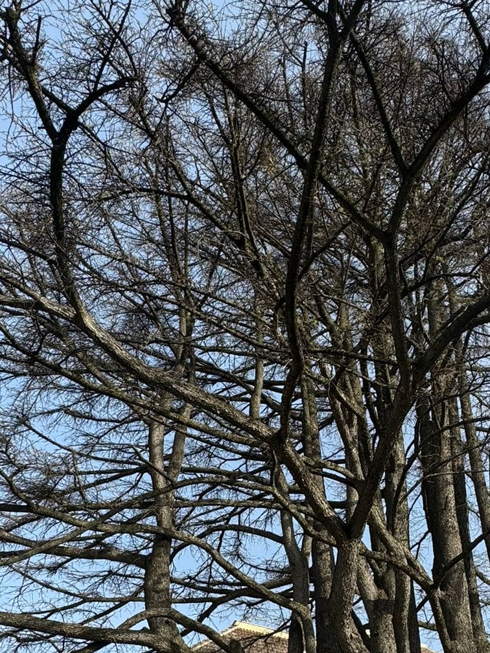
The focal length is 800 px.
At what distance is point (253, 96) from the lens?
5.22 m

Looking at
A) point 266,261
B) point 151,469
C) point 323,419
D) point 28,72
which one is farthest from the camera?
point 323,419

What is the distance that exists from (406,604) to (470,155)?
3.81 m

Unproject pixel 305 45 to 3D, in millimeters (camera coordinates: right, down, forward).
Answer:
(409, -1795, 5491)

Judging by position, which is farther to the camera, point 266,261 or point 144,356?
point 144,356

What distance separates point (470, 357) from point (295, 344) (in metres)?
3.37

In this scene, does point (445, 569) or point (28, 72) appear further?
point (445, 569)

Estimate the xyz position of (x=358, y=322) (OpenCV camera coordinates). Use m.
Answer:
(1.06, -0.03, 7.48)

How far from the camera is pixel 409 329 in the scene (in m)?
7.65

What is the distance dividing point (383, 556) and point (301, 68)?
361 centimetres

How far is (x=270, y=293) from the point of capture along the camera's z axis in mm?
5454

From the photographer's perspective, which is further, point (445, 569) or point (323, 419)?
point (323, 419)

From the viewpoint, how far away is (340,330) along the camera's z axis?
7158mm

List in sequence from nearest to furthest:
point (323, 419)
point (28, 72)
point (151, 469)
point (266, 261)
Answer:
point (28, 72) → point (266, 261) → point (151, 469) → point (323, 419)

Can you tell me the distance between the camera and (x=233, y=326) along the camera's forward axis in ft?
22.6

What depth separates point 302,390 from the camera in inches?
269

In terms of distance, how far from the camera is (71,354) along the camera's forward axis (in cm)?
538

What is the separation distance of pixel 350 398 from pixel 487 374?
1.61m

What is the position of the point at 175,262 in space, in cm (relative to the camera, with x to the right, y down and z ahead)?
(-48, -44, 594)

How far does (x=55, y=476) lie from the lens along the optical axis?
21.3 feet

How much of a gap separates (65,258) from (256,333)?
7.22 feet

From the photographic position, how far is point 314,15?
465cm

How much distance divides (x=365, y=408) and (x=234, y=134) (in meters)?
3.21
